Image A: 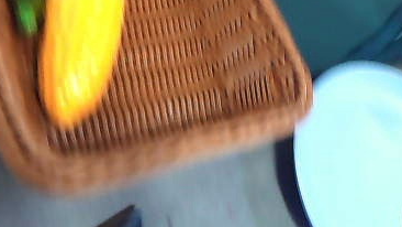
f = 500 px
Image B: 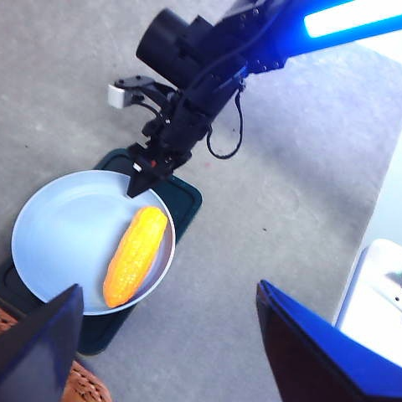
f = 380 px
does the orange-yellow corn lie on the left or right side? left
